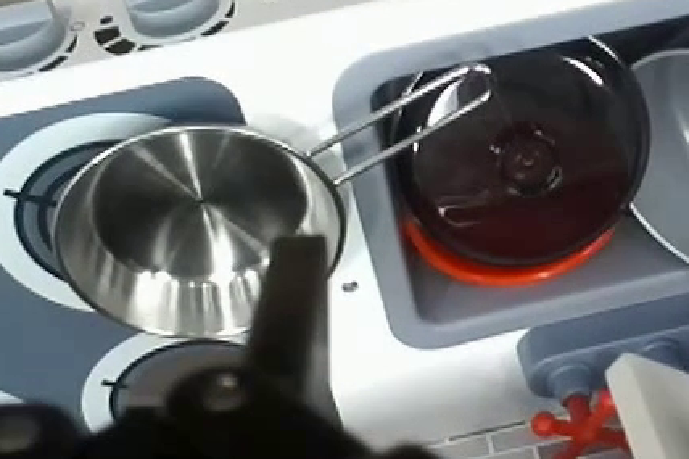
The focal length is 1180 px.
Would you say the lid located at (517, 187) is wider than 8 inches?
Nope

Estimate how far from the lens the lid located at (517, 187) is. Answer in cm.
54.5

